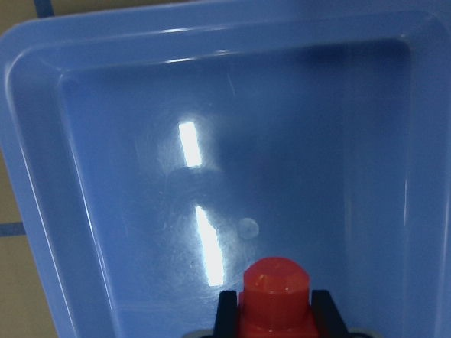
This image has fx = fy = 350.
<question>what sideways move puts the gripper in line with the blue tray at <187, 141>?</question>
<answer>left 5.1 centimetres</answer>
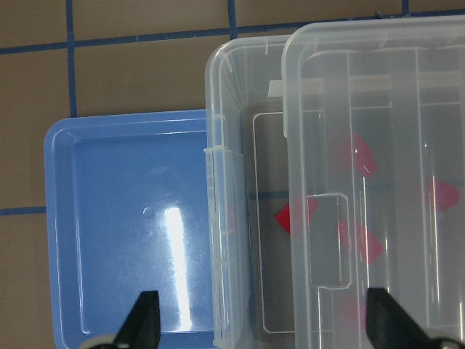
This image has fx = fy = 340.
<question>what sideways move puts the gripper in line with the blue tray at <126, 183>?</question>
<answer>left 17.0 centimetres</answer>
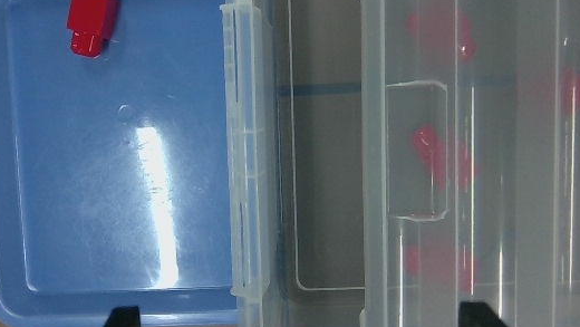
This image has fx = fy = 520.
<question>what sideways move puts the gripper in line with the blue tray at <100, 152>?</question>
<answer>left 16.3 centimetres</answer>
